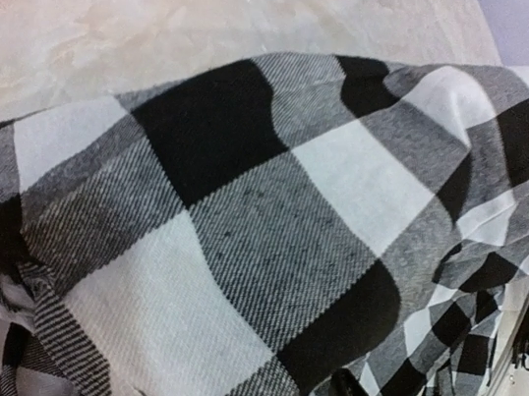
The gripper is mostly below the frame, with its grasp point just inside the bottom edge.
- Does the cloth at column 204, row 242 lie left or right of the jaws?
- Left
